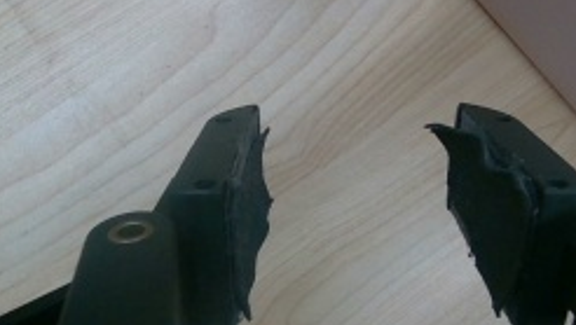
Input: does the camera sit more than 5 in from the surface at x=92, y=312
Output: No.
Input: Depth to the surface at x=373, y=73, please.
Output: About 22.1 cm.
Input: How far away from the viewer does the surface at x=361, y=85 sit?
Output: About 22.0 cm.
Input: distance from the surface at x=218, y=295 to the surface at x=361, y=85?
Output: About 15.2 cm.
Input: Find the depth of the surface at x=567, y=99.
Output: About 21.3 cm.
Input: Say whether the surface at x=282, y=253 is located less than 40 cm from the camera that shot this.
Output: Yes.
